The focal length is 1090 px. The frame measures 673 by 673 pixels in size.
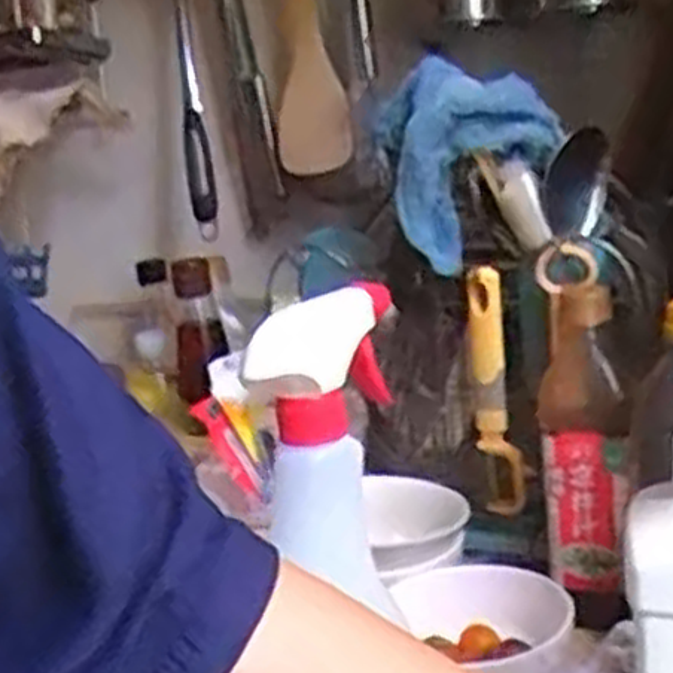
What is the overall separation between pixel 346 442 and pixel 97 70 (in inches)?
28.41

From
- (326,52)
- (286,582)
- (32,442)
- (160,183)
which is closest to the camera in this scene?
(32,442)

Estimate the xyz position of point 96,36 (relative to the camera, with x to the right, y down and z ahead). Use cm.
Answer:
(-24.0, -29.8, 110.1)

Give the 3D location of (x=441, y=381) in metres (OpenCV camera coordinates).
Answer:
(0.082, 0.036, 0.848)

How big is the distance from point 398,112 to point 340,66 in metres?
0.231

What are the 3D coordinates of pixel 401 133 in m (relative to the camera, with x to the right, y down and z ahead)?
(0.045, -0.142, 0.775)

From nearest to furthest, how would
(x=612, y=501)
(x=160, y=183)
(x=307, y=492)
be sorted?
(x=307, y=492) < (x=612, y=501) < (x=160, y=183)

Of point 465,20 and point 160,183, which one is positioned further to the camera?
point 160,183

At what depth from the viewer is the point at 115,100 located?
111.5 cm

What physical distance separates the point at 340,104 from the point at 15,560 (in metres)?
0.746

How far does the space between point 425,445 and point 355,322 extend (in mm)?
389

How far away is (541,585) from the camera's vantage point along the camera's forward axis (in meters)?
0.723

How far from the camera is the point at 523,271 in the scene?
797 mm

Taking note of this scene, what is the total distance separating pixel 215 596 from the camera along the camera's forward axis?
13.78 inches

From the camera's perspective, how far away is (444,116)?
0.739m

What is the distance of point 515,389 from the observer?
84.2cm

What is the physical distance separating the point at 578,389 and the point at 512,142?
7.08 inches

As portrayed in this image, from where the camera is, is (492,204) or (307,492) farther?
(492,204)

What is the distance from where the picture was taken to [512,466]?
2.739 ft

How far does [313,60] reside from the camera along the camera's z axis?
1.008 m

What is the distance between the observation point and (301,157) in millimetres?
1029

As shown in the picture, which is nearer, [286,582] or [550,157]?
[286,582]

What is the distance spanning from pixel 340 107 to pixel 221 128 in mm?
141
